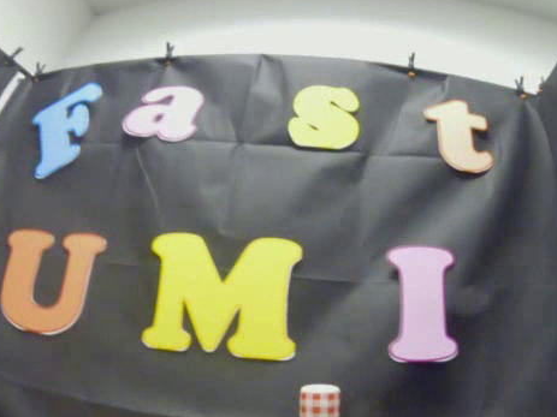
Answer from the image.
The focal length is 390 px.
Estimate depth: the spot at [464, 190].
around 95.8 centimeters
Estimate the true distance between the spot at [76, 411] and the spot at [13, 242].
around 54.6 centimeters
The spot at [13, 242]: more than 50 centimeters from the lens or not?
yes
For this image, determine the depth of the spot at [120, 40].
around 130.6 centimeters
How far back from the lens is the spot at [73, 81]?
around 116.4 centimeters
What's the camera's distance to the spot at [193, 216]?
around 92.4 centimeters
